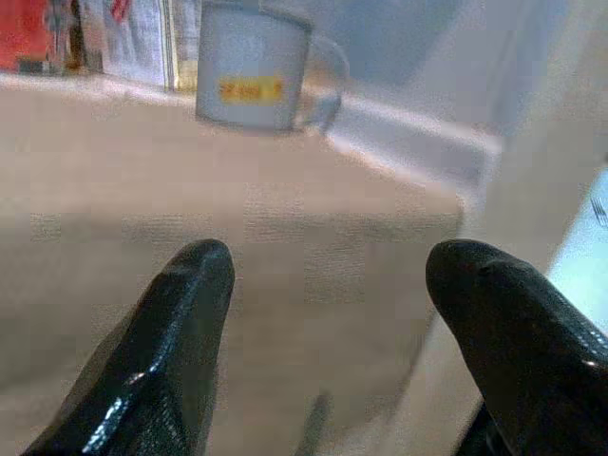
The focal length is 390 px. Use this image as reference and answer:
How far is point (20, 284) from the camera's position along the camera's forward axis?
0.398ft

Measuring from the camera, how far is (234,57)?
266 millimetres

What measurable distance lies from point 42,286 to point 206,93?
201 mm

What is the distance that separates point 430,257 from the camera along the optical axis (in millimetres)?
103

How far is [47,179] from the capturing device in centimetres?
12.6

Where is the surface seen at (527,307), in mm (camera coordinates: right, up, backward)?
(39, -14, -67)

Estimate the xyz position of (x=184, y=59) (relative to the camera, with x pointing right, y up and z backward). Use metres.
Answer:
(-0.129, 0.182, -0.417)

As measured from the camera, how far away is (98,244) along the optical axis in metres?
0.126

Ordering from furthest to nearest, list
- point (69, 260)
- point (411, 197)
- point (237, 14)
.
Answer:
point (237, 14), point (411, 197), point (69, 260)

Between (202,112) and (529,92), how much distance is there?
0.210 m

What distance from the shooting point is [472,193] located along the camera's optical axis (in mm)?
202

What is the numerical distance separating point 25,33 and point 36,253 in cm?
30.8

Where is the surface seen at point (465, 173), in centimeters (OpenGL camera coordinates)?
(8.7, 2.9, -20.7)

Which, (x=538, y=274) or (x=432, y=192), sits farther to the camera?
(x=432, y=192)

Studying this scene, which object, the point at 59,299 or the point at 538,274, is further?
the point at 59,299

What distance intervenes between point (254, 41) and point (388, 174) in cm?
13.0

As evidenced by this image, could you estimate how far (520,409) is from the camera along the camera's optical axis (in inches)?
2.72

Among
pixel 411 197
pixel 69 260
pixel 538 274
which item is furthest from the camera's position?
pixel 411 197

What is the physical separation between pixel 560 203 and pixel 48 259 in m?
0.279

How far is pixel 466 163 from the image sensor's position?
209 mm

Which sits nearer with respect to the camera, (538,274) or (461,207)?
(538,274)

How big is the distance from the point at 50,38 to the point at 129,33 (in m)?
0.095

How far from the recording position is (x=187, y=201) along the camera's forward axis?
0.137 m
